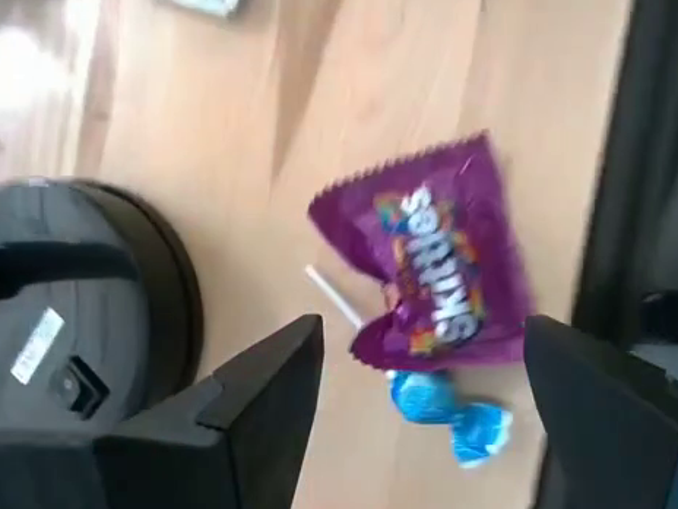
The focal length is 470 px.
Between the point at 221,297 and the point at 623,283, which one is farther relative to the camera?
the point at 221,297

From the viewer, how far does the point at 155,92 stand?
0.227 metres

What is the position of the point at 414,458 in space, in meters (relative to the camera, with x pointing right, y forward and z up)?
(0.031, 0.188, -0.082)

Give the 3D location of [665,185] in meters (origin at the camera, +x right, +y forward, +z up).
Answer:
(0.118, 0.158, 0.025)

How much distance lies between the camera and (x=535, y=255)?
173mm

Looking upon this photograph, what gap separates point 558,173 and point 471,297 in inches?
2.25

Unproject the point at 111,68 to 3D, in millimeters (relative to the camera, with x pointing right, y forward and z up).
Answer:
(-107, 235, 88)

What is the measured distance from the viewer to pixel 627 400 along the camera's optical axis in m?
0.065

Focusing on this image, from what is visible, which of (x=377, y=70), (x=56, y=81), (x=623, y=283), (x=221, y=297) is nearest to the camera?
(x=623, y=283)

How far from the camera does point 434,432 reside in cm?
18.6

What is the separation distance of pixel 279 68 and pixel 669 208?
16.5 cm

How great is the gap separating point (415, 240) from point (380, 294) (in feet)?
0.096

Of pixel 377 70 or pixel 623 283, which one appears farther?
pixel 377 70

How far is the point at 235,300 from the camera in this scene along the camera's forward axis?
8.43 inches

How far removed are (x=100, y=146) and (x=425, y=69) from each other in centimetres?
15.9

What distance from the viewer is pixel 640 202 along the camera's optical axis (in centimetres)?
16.1

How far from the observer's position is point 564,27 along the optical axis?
0.553 feet

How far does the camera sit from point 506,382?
0.177 meters

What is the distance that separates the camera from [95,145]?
0.783 feet

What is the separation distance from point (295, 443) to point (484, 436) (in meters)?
0.117

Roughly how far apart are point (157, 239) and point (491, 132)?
14.8cm

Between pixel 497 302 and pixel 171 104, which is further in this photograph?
pixel 171 104

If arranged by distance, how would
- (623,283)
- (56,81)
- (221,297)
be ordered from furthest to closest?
(56,81), (221,297), (623,283)
